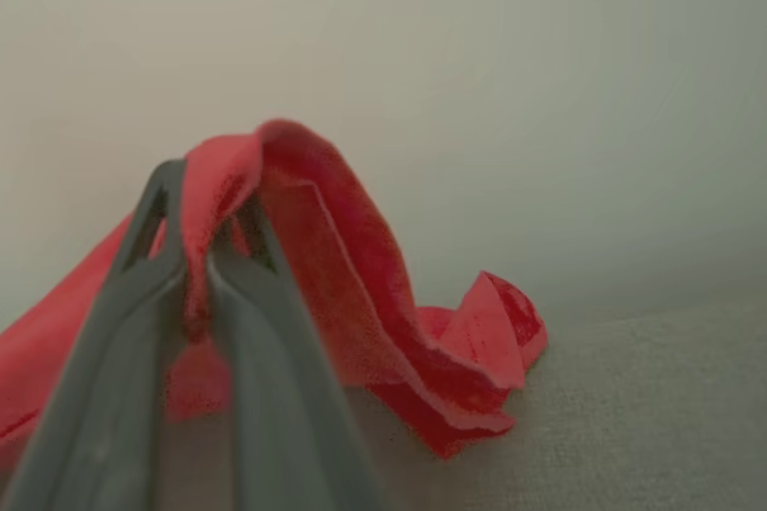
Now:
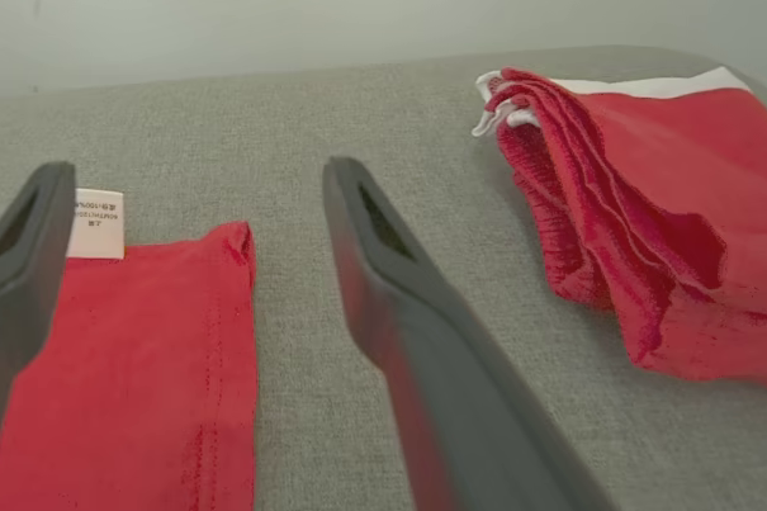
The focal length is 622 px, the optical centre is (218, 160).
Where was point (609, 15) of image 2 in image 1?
out of view
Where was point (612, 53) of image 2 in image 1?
out of view
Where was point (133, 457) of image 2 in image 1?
out of view
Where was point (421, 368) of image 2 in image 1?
on the gripper
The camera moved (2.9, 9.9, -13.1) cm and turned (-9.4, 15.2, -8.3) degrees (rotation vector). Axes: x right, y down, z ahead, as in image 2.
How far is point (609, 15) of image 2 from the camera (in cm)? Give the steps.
In image 1: out of view, so can't triangulate
Estimated depth ≈ 55.2 cm
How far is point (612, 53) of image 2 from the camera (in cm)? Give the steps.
In image 1: out of view, so can't triangulate
Estimated depth ≈ 43.0 cm
